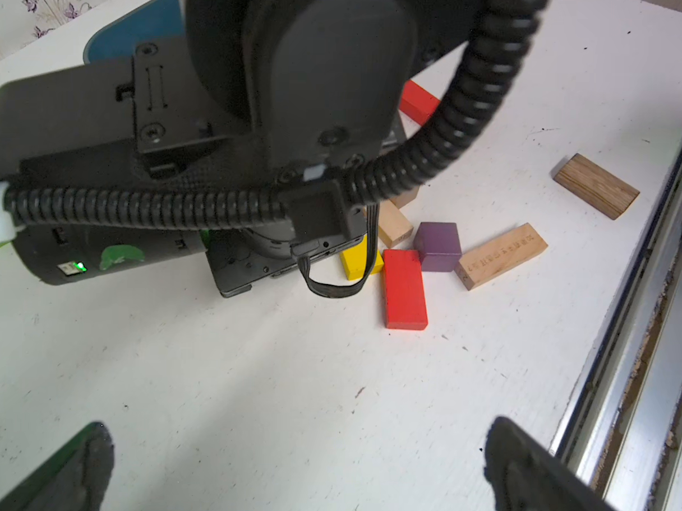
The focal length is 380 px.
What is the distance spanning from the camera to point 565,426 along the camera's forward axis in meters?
0.290

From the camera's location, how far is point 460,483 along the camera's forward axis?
26.8cm

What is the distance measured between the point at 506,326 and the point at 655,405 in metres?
0.103

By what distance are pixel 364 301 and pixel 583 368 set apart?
16.5 centimetres

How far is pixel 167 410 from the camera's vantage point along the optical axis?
271mm

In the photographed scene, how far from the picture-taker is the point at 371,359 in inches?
11.72

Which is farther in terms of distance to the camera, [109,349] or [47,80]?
[109,349]

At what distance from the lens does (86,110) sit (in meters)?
0.102

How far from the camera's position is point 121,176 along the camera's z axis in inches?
3.95

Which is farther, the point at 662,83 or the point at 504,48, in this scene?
the point at 662,83

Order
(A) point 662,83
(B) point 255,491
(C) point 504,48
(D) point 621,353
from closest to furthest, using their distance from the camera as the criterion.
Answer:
(C) point 504,48 → (B) point 255,491 → (D) point 621,353 → (A) point 662,83

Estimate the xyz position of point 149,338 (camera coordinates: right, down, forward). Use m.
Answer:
(-0.154, 0.061, 0.291)

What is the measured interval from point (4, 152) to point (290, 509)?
0.247 metres

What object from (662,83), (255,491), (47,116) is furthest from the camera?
(662,83)

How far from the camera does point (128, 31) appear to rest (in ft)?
1.248

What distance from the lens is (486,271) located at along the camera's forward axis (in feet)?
1.051

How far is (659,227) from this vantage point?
0.374 m

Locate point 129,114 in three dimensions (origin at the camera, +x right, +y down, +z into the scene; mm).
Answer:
(-63, -39, 102)

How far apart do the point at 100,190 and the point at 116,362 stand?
23.9cm

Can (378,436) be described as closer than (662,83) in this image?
Yes

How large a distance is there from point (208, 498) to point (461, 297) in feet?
0.754

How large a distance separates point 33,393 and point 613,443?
414 mm

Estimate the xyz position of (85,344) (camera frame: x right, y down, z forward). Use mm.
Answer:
(-204, 66, 285)
